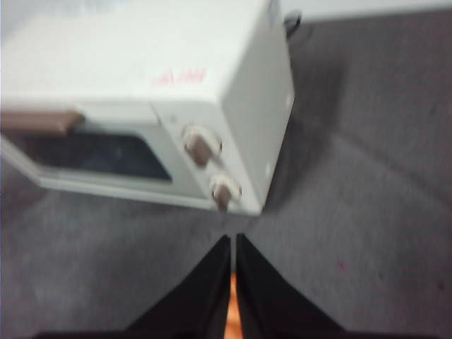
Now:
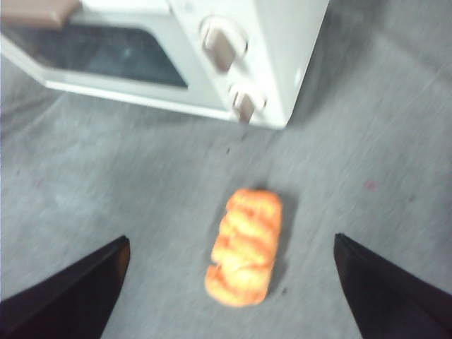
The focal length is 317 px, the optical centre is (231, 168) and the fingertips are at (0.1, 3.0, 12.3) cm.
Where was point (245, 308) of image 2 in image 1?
out of view
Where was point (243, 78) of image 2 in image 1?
[219, 171]
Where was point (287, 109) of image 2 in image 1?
[260, 196]
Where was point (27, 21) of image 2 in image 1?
[36, 132]
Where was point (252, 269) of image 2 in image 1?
out of view
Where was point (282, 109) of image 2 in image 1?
[256, 196]
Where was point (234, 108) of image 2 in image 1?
[213, 196]
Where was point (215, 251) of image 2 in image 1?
out of view
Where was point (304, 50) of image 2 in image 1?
[272, 150]
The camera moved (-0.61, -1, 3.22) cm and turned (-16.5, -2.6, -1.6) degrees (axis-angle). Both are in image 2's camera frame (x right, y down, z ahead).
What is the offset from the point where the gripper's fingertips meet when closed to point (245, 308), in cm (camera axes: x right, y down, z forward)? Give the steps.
In image 1: out of view, so can't triangulate
Depth ≈ 30.3 cm
Right of the camera = (x - centre x) × depth / focal length = (245 - 231) × 30.3 / 317 = 1.3 cm
Down from the camera = (y - centre y) × depth / focal length = (308 - 168) × 30.3 / 317 = 13.4 cm
From the fingertips = (right, down, depth) - fingertips = (1.3, 13.4, 30.3) - (0.1, 3.0, 12.3) = (1.2, 10.4, 18.0) cm
Is that point where the fingertips would close? no
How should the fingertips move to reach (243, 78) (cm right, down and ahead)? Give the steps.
In image 1: (219, 171)
Lens distortion: small
With the camera's turn undone = (219, 171) rotated by (16.5, 2.6, 1.6) degrees = (235, 77)
Parallax in x = 235 - 243 = -8 px, too small to triangulate
Depth ≈ 27.1 cm
Right of the camera = (x - centre x) × depth / focal length = (243 - 231) × 27.1 / 317 = 1.0 cm
Down from the camera = (y - centre y) × depth / focal length = (78 - 168) × 27.1 / 317 = -7.7 cm
From the fingertips = (right, down, depth) - fingertips = (1.0, -7.7, 27.1) - (0.1, 3.0, 12.3) = (0.9, -10.7, 14.8) cm
Is that point where the fingertips would close? no
